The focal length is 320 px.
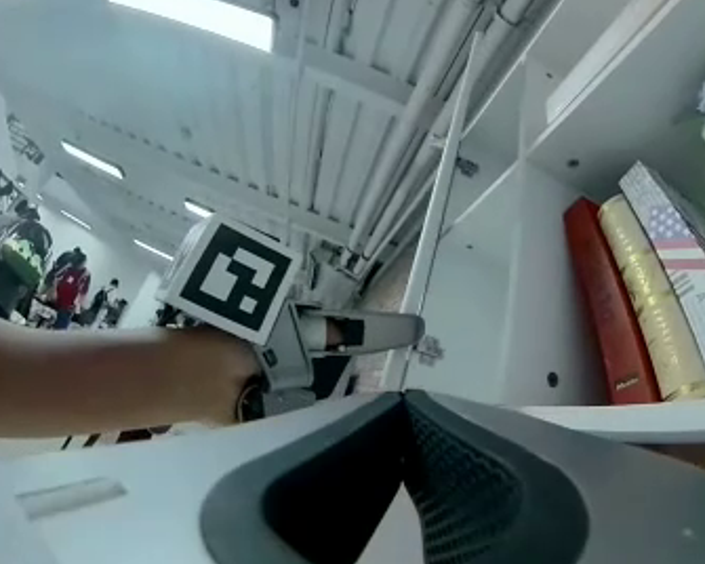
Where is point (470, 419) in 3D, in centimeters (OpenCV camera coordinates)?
(3.3, 4.1, 8.7)

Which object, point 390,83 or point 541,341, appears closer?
point 541,341

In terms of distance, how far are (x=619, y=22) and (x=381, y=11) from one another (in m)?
1.56

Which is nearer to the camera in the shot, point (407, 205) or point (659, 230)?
point (659, 230)

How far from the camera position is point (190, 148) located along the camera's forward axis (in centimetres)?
307.7

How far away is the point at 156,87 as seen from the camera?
2.37 metres

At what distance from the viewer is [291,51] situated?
154.2 centimetres

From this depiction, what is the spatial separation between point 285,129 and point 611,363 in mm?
2627

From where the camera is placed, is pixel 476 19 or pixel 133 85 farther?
pixel 133 85

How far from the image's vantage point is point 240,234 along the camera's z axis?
0.20 m

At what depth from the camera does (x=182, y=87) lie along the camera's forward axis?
2281 mm

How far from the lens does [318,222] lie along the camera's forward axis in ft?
11.26

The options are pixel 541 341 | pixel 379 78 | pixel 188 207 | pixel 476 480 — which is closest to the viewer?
pixel 476 480

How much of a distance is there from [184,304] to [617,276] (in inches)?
13.66

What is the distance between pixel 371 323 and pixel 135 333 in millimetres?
163

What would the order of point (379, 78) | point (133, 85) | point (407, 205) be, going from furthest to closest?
point (133, 85) > point (407, 205) > point (379, 78)

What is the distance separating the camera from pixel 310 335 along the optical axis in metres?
0.23

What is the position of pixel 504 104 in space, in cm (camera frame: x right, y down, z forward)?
(32.6, -39.2, 57.9)

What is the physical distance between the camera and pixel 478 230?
0.54 m

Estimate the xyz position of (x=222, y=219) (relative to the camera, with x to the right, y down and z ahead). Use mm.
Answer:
(-81, -37, 192)

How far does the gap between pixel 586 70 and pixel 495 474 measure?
1.345ft

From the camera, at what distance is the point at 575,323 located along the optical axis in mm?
292

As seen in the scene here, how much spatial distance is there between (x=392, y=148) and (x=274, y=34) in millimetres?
840
